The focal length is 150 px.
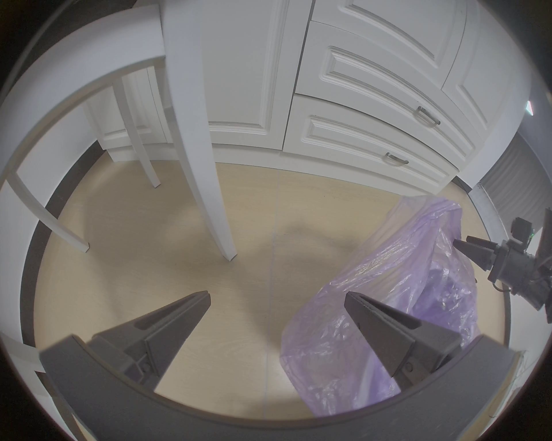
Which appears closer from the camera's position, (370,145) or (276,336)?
(276,336)

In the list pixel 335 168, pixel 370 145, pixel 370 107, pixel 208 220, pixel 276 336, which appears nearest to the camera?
pixel 208 220

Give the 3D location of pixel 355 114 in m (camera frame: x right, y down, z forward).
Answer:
(0.217, -0.291, 0.321)

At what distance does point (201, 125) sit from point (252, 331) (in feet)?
1.12

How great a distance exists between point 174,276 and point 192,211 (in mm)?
183

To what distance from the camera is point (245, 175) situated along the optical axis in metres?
0.49

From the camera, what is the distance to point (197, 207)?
396 mm

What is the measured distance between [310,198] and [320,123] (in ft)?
0.75

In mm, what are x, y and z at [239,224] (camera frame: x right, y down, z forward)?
(-95, 7, 388)

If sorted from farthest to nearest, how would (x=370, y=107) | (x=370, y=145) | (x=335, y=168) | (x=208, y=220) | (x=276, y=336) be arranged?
(x=335, y=168) > (x=370, y=145) > (x=370, y=107) > (x=276, y=336) > (x=208, y=220)

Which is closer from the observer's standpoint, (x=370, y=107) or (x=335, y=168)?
(x=370, y=107)

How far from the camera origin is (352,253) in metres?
0.39

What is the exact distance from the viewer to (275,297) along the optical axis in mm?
303

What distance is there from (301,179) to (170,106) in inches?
18.65

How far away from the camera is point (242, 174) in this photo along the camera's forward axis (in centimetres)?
48.7

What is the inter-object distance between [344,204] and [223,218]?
0.42 meters

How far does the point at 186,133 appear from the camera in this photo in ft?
0.30

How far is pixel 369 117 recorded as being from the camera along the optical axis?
0.32 meters

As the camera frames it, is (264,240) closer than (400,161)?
Yes

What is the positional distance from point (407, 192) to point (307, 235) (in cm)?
57.4

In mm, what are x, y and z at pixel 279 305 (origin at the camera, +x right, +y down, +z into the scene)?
(8, 181, 296)

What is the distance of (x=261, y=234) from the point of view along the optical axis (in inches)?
14.97

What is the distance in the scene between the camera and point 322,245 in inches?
15.27
